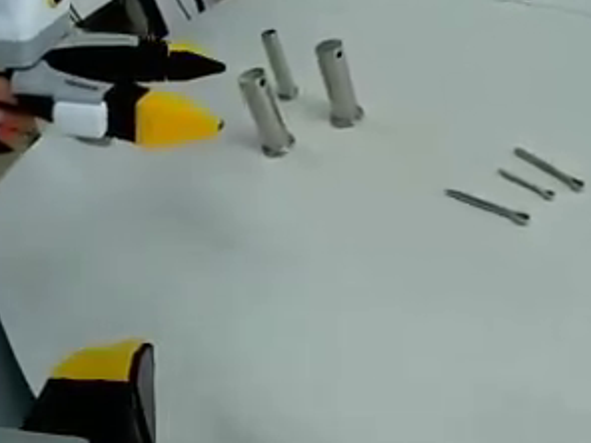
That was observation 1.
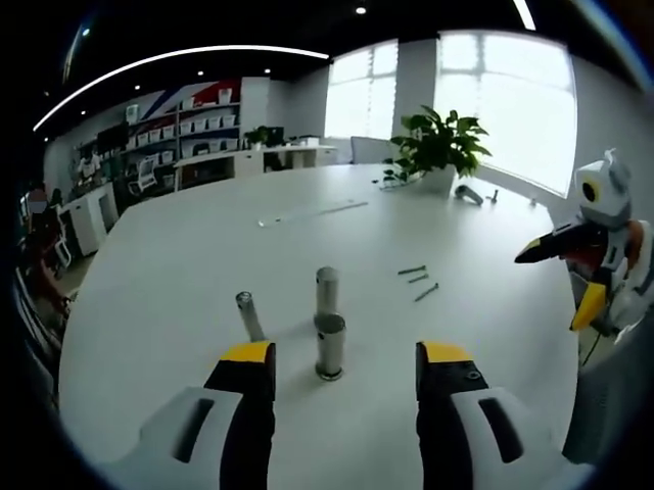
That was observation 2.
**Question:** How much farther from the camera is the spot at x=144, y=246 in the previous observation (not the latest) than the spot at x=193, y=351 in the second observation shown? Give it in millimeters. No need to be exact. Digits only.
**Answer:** 132

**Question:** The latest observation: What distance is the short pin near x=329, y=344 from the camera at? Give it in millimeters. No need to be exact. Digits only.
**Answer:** 138

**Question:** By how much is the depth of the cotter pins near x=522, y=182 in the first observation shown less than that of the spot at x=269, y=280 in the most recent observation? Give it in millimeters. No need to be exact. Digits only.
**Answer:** 46

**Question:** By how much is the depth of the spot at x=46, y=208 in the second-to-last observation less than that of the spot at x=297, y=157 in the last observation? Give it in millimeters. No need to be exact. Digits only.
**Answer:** 2906

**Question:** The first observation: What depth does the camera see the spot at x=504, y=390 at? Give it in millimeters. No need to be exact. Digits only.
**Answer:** 160

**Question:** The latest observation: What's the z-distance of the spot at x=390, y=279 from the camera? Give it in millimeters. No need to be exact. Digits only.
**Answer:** 290

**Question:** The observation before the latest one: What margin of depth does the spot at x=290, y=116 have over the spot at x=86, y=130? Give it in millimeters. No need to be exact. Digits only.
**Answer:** 125

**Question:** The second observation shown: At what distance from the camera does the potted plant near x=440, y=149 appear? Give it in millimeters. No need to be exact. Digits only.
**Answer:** 697

